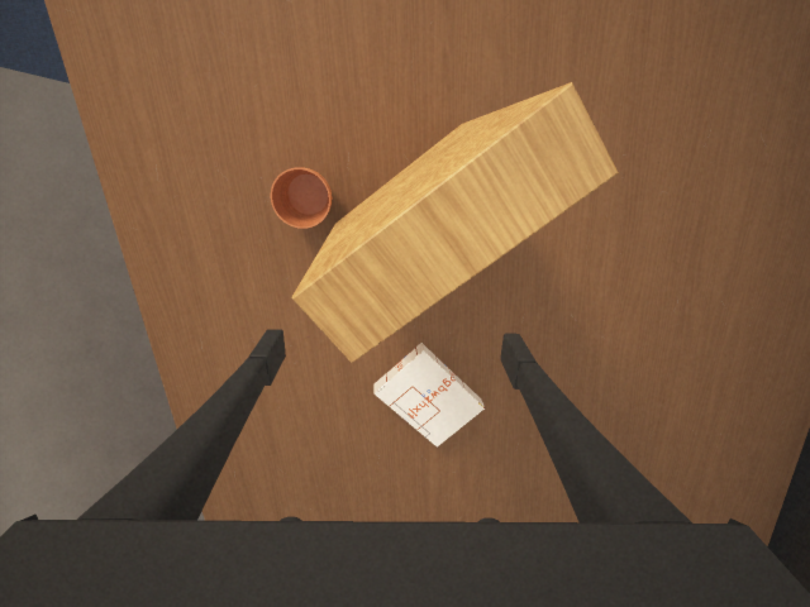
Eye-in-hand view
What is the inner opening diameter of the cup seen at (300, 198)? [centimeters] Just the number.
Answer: 4.5
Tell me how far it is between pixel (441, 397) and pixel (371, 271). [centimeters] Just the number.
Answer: 27.8
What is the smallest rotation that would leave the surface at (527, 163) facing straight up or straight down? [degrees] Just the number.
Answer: 0
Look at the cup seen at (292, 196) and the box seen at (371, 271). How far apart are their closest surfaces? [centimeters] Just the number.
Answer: 1.1
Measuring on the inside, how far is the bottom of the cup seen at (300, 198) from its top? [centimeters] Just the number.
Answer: 3.8
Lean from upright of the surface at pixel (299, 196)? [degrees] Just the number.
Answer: 90
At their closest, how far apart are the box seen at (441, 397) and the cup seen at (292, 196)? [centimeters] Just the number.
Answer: 15.9
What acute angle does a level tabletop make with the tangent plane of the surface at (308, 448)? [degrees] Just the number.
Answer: 0
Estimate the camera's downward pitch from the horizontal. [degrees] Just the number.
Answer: 70
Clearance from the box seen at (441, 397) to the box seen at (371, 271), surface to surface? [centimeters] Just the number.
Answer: 10.7
